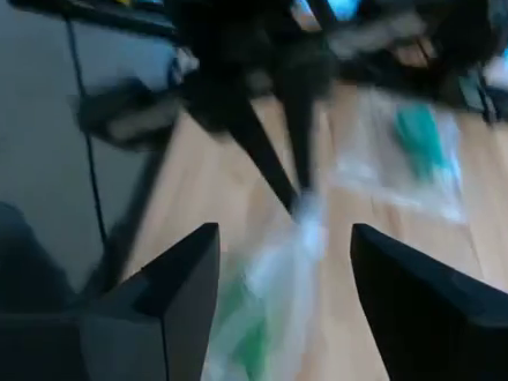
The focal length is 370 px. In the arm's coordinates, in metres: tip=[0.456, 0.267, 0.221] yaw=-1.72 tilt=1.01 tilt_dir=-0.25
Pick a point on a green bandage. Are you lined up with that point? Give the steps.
Green bandage: pixel (245, 337)
Spot straight below the gripper: (215, 373)
Gap right in the picture ≈ 0.022 m
Gap up in the picture ≈ 0.027 m
Picture right, in the arm's axes = (cos(yaw), sin(yaw)) = (cos(-1.72), sin(-1.72)) = (-0.149, -0.989)
Picture up, in the arm's axes = (-sin(yaw), cos(yaw)) = (0.989, -0.149)
Move = gap right * picture right + gap up * picture up = 0.022 * (-0.149, -0.989) + 0.027 * (0.989, -0.149) = (0.023, -0.026) m
New position = tip + move = (0.456, 0.267) + (0.023, -0.026) = (0.479, 0.241) m
Length of the move = sqrt(0.023^2 + (-0.026)^2) = 0.035 m
Lined up (within 0.02 m)? 0.035 >= 0.02, so no
